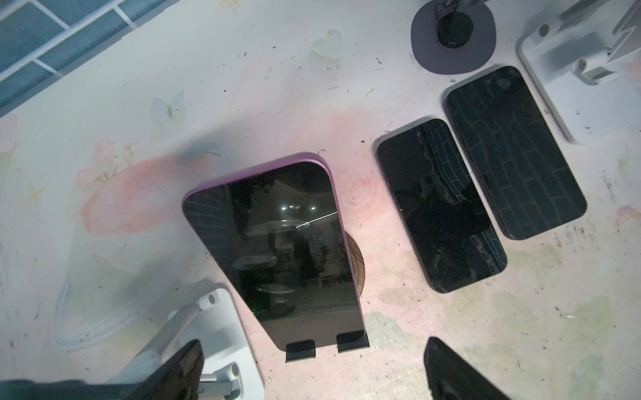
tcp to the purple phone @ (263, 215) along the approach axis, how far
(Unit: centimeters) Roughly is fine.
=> 3 cm forward.
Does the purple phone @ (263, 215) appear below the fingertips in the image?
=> No.
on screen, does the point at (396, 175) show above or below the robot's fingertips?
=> In the frame, the point at (396, 175) is above the robot's fingertips.
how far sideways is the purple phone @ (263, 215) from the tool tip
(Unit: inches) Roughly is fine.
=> Close to 1 in to the left.
